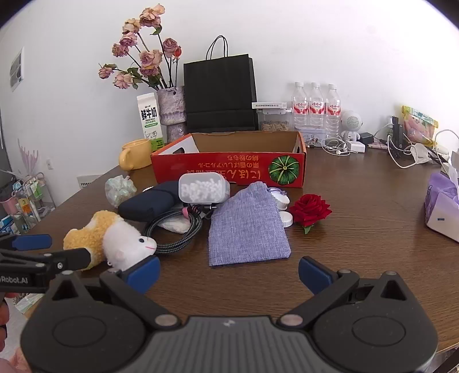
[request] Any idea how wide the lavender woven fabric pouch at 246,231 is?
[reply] 0.093m
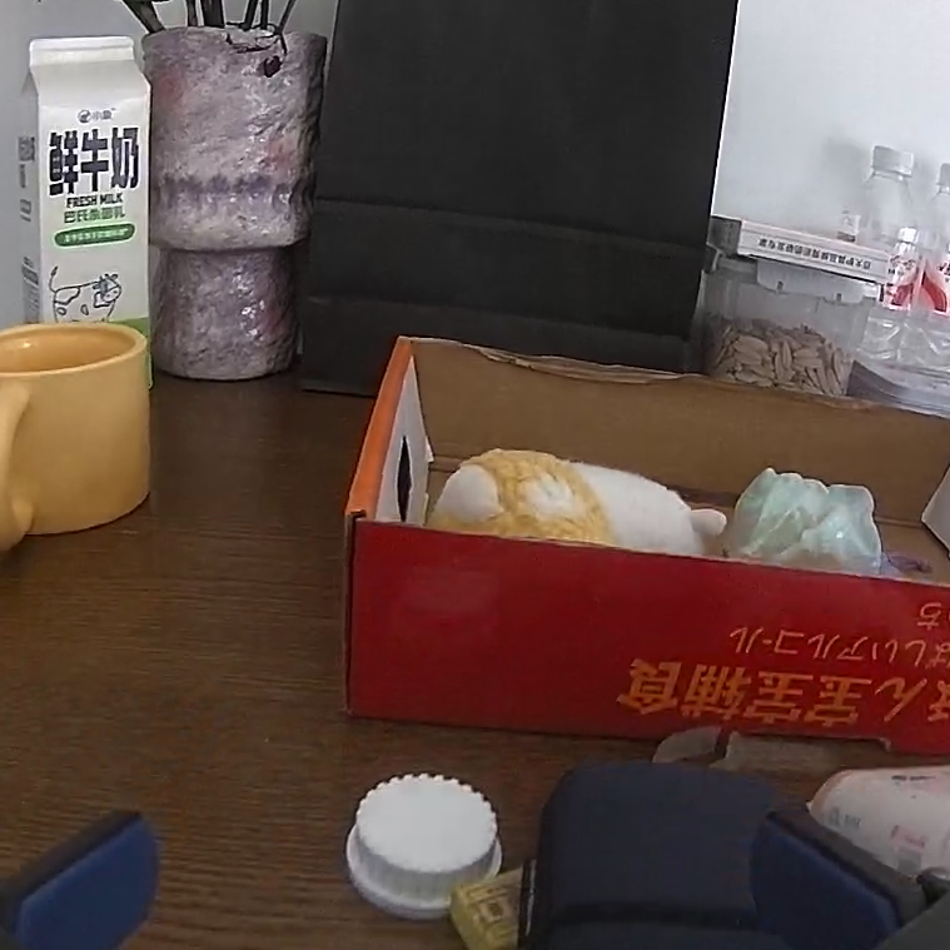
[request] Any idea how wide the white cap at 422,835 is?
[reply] 0.039m
